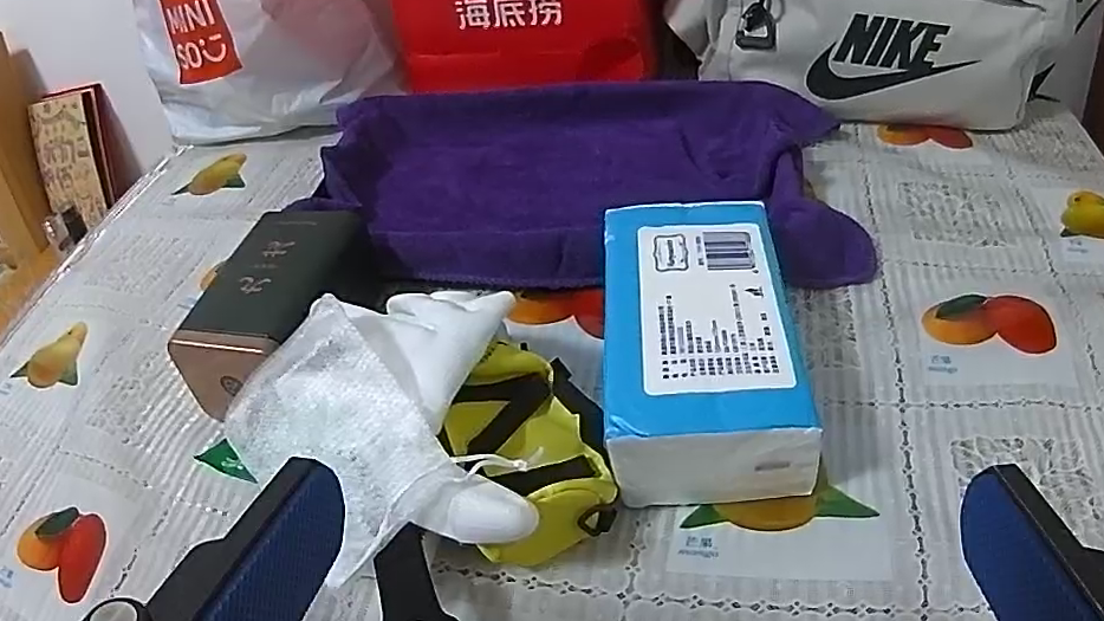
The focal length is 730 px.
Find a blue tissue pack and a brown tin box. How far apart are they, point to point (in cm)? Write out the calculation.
Blue tissue pack: at (705, 353), depth ≈ 31.5 cm
Brown tin box: at (267, 305), depth ≈ 34.3 cm
Gap in the image plane ≈ 22.5 cm
Depth gap = 34.3 − 31.5 = 2.8 cm
Straight-line distance = √(gap in the image plane² + depth gap²) = √(22.5² + 2.8²) = 22.7 cm
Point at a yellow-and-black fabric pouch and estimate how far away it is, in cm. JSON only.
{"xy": [539, 447], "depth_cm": 30.6}
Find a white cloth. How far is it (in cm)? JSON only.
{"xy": [450, 335], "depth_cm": 30.9}
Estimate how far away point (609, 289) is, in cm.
35.4
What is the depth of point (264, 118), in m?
0.596
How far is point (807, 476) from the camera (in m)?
0.310
